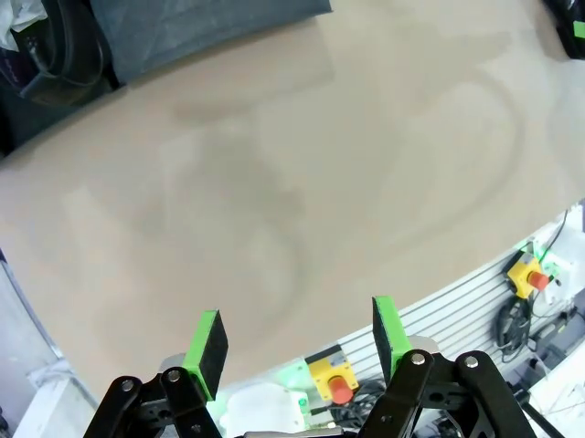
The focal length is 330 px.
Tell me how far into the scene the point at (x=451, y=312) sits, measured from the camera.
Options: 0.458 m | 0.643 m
0.643 m
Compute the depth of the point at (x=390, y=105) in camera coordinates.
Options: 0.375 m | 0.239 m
0.375 m
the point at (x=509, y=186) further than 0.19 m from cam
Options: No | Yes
Yes
